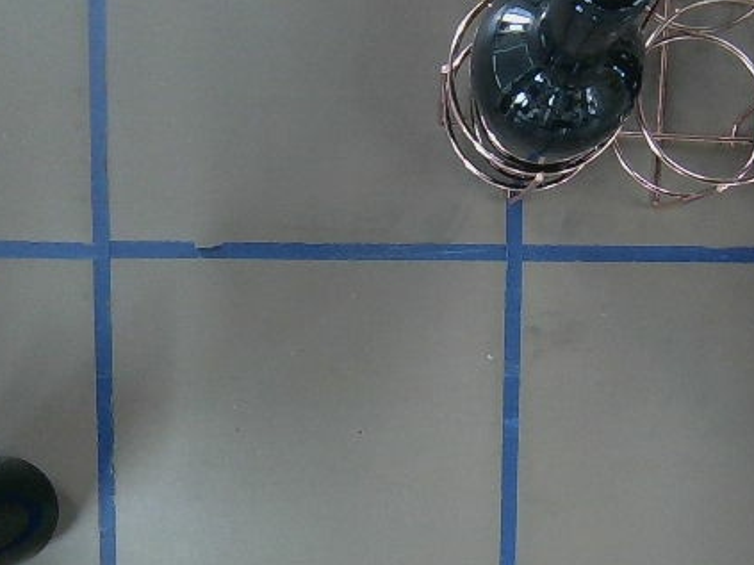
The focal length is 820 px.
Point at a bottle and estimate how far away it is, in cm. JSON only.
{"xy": [558, 45], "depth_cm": 28.6}
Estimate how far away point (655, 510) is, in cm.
51.3
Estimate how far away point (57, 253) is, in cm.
48.3
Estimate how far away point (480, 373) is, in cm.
50.1
